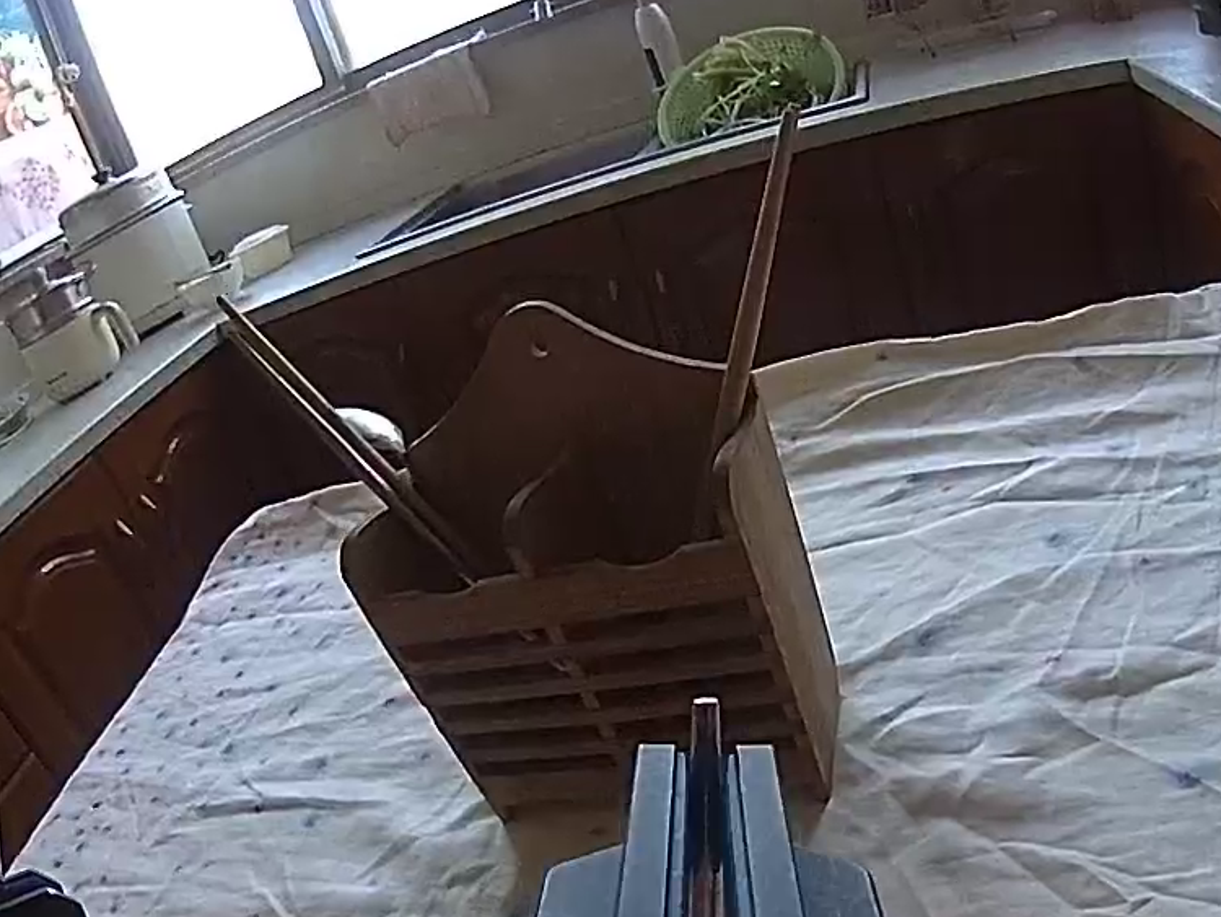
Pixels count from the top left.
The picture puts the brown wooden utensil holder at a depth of 14.2 inches.
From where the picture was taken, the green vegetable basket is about 57.4 inches away.
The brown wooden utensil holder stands 6.4 inches high.
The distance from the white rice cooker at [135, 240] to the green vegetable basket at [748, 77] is 46.2 inches.
